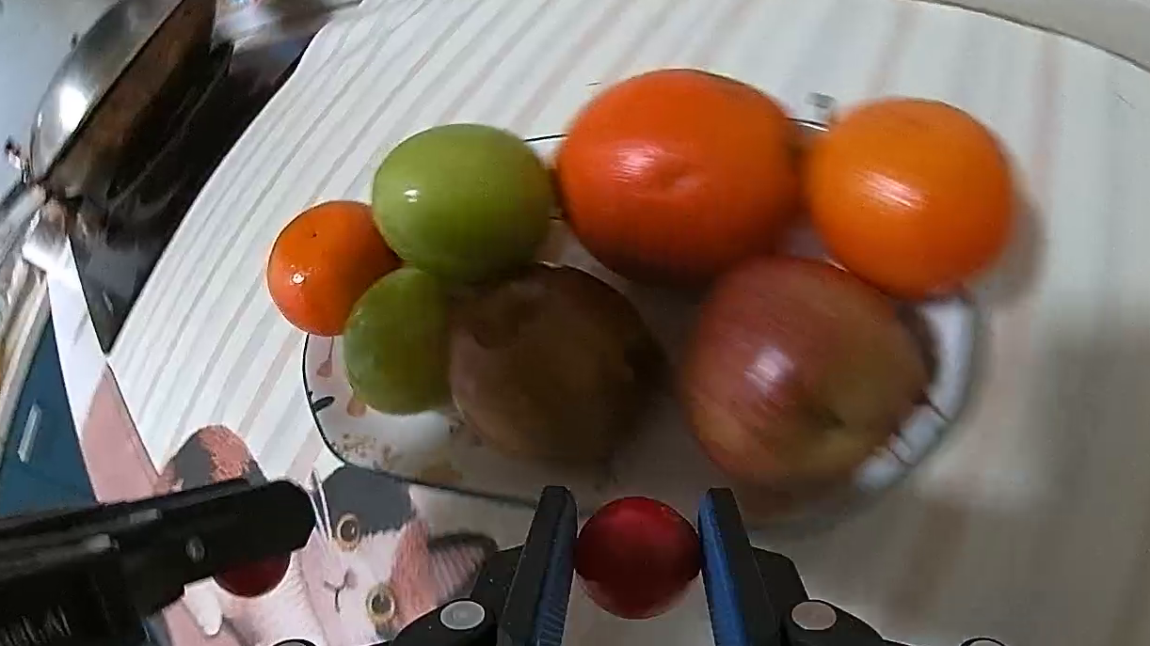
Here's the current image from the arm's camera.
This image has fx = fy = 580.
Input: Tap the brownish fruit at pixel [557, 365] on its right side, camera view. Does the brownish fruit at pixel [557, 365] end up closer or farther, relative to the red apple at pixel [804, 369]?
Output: Farther
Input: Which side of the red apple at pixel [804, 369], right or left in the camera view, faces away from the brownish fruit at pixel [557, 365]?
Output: Right
